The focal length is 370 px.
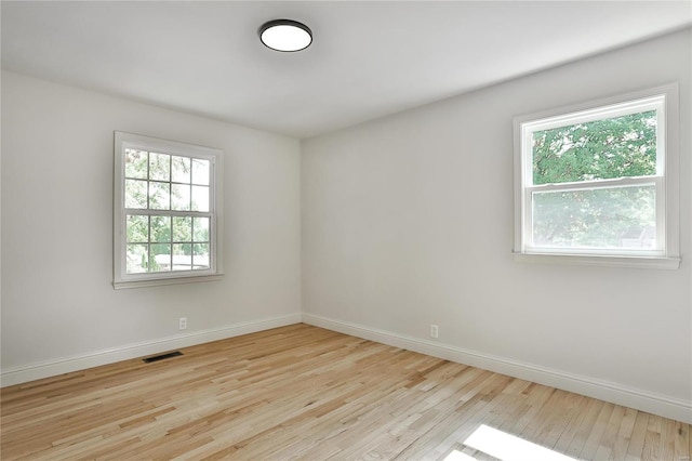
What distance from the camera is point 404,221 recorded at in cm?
421

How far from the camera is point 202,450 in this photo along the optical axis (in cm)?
221

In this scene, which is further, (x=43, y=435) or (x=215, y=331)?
(x=215, y=331)

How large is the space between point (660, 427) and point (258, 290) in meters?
4.14

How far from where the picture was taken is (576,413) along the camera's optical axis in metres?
2.64

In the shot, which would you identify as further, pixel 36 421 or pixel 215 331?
pixel 215 331

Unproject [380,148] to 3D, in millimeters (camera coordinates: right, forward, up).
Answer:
(407, 4461, 976)

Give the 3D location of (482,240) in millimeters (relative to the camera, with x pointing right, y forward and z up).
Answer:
(1306, 3564, -98)

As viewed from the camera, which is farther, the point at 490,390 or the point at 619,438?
the point at 490,390

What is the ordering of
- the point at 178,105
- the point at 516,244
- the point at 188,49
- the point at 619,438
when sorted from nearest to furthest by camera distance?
the point at 619,438 < the point at 188,49 < the point at 516,244 < the point at 178,105

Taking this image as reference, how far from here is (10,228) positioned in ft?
10.5

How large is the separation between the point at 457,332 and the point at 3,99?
4605 mm

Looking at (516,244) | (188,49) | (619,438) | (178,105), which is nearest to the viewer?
(619,438)

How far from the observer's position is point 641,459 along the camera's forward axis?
2.12 metres

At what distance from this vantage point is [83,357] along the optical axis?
3.55 m

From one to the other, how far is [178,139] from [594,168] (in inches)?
162

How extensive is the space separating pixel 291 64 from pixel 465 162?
6.15 feet

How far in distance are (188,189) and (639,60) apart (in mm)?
4348

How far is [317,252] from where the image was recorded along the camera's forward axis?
17.4 ft

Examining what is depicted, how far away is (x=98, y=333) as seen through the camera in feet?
12.0

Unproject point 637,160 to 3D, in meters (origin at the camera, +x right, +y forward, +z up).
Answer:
(2.16, 2.77, 0.52)

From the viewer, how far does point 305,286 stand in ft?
17.9

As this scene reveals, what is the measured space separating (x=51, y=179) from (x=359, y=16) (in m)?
3.08
